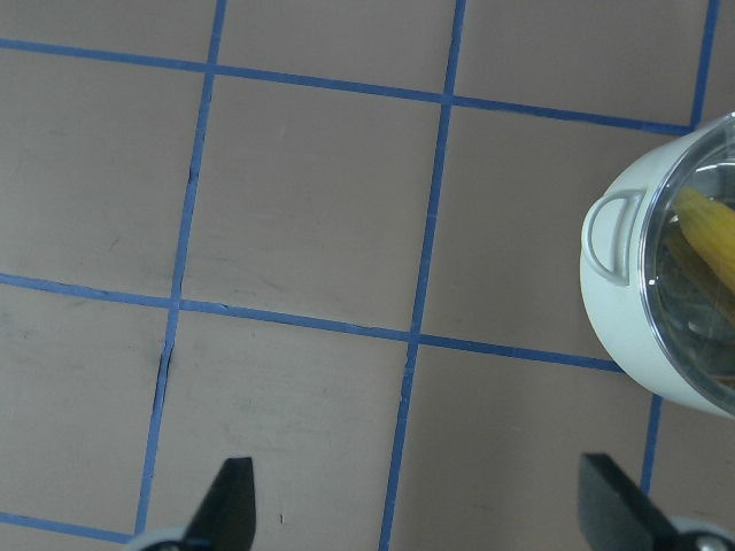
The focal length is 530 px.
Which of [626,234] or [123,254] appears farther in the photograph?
[123,254]

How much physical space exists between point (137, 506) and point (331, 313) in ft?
0.890

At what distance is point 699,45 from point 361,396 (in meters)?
0.480

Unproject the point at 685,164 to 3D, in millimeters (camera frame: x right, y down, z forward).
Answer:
(230, -81, 391)

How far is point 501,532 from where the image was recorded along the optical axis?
513 mm

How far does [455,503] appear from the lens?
0.515 m

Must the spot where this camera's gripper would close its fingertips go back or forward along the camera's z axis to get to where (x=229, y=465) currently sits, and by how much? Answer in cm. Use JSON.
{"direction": "back", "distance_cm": 2.1}

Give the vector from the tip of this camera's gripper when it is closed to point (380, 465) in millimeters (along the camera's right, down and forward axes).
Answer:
(-4, 128, 357)

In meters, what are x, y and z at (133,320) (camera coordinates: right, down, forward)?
(-0.238, 0.046, 0.530)

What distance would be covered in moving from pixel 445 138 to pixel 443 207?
2.70 inches

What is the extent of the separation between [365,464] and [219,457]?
0.144m

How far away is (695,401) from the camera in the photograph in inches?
16.07

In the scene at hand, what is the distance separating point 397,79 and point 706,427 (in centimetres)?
45.3

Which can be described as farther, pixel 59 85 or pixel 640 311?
pixel 59 85

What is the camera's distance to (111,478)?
0.526 m

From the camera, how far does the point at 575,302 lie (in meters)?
0.517

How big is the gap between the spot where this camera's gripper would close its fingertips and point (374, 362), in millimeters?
362

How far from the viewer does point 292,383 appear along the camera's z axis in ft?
1.714

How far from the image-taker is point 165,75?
1.759 feet

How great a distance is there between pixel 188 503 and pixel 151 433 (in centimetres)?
7.8

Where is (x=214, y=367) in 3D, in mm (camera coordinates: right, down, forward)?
(-157, 92, 526)

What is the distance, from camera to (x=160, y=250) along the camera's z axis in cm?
53.1

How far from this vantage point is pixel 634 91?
521 mm

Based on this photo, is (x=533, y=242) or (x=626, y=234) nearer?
(x=626, y=234)

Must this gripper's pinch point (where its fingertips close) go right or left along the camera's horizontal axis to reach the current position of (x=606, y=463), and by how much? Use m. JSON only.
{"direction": "right", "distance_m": 0.048}
